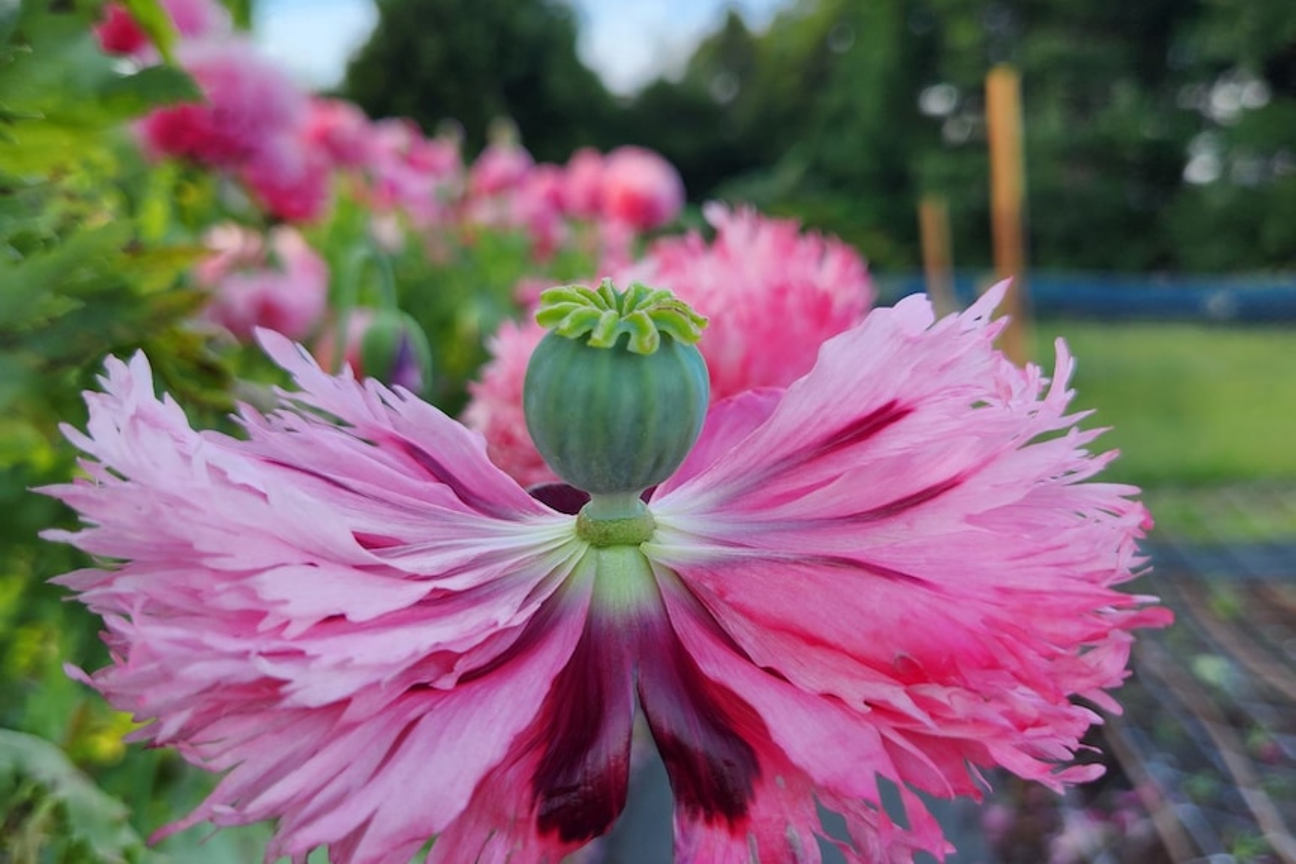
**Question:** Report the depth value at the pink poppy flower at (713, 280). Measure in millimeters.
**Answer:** 401 millimeters

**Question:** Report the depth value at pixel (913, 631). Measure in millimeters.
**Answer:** 308 millimeters

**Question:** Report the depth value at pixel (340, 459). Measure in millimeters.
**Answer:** 325 millimeters

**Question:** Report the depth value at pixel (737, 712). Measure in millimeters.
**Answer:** 315 millimeters

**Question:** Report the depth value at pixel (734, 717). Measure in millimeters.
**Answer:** 315 millimeters

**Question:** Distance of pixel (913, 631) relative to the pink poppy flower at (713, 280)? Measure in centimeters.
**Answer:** 12.1 centimeters

